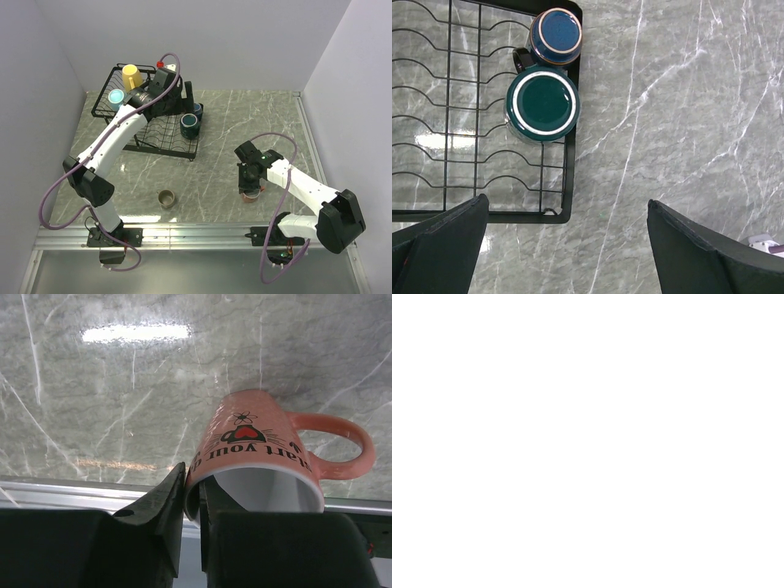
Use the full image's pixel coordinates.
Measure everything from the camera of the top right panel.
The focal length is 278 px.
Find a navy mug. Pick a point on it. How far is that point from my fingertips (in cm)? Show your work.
Where the fingertips would meet: pixel (567, 204), depth ≈ 14.9 cm
Navy mug: pixel (555, 35), depth ≈ 30.9 cm
Ahead = object depth − fingertip depth = 30.9 − 14.9 = 16.0 cm
Right of the fingertips ≈ -2.0 cm
Down from the fingertips ≈ -17.0 cm
Straight-line distance = √(ahead² + right² + down²) = √(16.0² + (-2.0)² + (-17.0)²) = 23.4 cm
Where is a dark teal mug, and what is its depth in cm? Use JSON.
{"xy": [542, 105], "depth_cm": 30.3}
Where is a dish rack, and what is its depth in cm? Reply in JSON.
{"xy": [568, 176], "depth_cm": 38.1}
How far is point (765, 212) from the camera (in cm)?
55.3
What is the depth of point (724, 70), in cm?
50.3
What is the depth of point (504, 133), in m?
0.40
